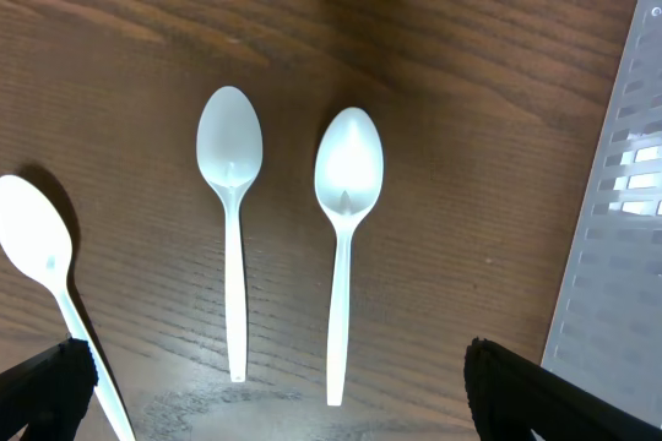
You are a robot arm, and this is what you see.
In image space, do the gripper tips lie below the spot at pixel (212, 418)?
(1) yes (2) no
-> 2
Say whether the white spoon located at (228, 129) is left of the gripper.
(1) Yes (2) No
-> 1
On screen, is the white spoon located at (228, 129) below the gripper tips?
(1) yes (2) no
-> 2
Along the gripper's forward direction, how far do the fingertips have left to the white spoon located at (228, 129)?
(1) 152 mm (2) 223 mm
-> 1
